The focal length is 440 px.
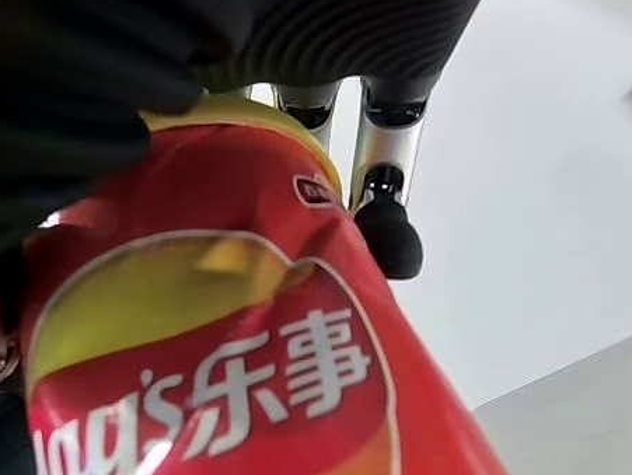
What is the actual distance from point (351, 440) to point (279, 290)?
0.079ft

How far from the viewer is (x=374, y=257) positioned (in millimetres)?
138

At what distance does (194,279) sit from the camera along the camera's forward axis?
66 mm

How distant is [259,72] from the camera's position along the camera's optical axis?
0.260ft

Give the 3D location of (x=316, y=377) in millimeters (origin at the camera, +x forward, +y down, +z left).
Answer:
(56, 18, 0)

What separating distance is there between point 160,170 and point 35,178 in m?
0.020

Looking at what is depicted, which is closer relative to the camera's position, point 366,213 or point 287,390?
point 287,390

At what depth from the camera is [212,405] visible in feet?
0.186

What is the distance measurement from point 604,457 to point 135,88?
0.603 metres

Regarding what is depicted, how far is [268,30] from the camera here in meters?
0.068

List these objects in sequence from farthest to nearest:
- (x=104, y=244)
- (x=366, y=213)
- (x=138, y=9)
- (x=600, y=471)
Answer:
1. (x=600, y=471)
2. (x=366, y=213)
3. (x=104, y=244)
4. (x=138, y=9)

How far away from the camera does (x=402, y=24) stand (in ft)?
0.252

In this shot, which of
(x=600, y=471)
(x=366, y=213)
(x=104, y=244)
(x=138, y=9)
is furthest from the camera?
(x=600, y=471)

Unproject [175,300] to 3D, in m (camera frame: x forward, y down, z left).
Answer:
(0.063, 0.009, 0.021)

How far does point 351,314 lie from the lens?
6.1cm

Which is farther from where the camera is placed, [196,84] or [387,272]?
[387,272]

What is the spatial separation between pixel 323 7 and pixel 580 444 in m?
0.642

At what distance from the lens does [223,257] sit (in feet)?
0.236

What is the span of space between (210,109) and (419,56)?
41 mm

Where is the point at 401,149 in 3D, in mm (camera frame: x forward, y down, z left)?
(136, -25, -25)

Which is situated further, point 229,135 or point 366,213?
point 366,213

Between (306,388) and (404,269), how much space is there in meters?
0.095

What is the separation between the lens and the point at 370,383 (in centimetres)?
5.5
